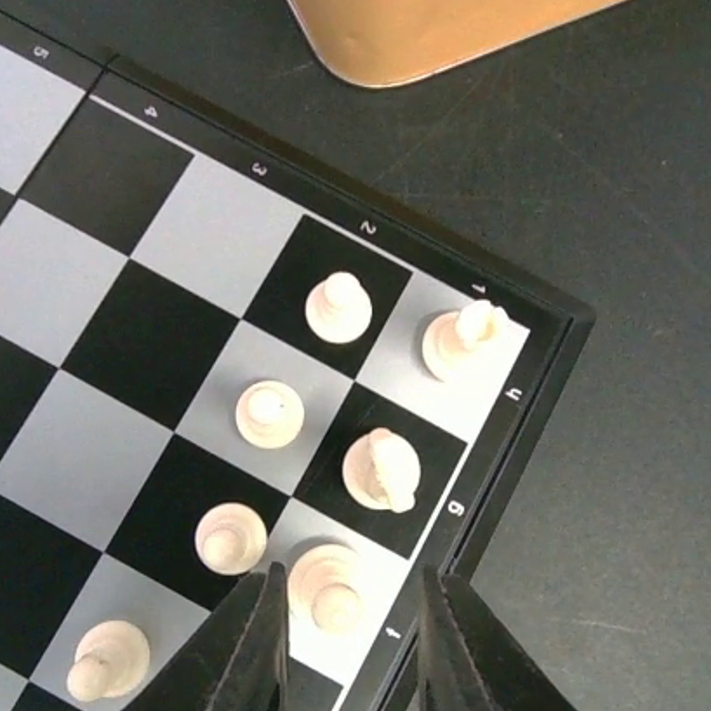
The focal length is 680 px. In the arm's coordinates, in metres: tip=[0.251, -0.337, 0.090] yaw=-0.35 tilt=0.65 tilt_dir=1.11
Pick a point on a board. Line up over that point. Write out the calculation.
Board: pixel (4, 285)
Spot straight below the gripper: (343, 584)
Offset right in the picture ≈ -0.081 m
Offset up in the picture ≈ 0.066 m
Picture right, in the arm's axes = (cos(yaw), sin(yaw)) = (cos(-0.35), sin(-0.35)) = (0.939, -0.343)
Picture up, in the arm's axes = (-sin(yaw), cos(yaw)) = (0.343, 0.939)
Move = offset right × picture right + offset up × picture up = -0.081 × (0.939, -0.343) + 0.066 × (0.343, 0.939) = (-0.053, 0.090) m
Goal = tip + move = (0.251, -0.337) + (-0.053, 0.090) = (0.198, -0.247) m
Length of the move = √((-0.053)² + 0.090²) = 0.104 m
Lined up before moving (within 0.02 m)? 0.104 ≥ 0.02, so no
